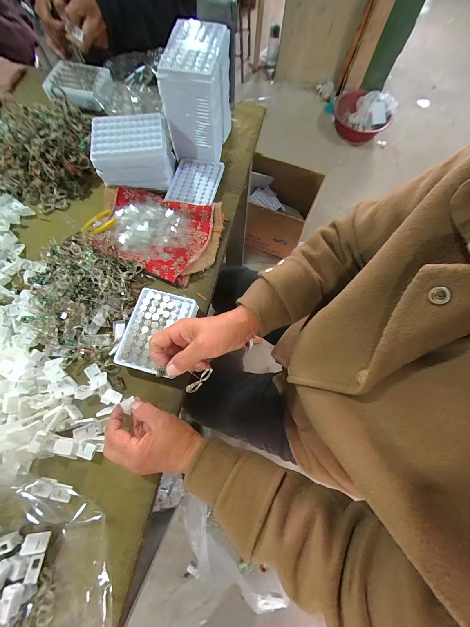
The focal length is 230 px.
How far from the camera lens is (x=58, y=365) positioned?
1.162 ft

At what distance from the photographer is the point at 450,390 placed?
0.155 metres

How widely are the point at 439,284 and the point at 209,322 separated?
22.0 centimetres

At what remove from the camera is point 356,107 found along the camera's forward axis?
147.6 cm

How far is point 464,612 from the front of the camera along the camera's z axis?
123mm

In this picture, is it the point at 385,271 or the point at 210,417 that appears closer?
the point at 385,271

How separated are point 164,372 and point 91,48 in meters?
0.789

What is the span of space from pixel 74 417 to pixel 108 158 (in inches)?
16.74

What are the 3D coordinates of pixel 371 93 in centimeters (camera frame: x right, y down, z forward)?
(82.8, -133.7, 139.8)

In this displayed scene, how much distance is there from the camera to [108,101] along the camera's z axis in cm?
45.0

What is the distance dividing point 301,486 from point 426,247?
0.951 feet

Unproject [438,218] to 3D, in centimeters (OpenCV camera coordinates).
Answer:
(15.3, -7.1, 17.2)

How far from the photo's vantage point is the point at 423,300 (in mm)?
151

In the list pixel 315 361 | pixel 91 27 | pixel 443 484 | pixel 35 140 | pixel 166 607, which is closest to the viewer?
pixel 443 484

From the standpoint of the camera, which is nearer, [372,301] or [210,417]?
[372,301]

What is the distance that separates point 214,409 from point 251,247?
3.105 feet

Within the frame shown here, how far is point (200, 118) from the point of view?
0.408m

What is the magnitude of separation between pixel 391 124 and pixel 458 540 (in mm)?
2002

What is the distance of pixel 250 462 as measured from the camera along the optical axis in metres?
0.289

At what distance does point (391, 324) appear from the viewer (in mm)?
166

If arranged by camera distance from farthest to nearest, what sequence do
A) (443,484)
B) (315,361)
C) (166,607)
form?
(166,607) → (315,361) → (443,484)

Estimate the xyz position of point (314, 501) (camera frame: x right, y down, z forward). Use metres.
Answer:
(0.090, 0.215, 0.262)

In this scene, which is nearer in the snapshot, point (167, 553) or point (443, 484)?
point (443, 484)
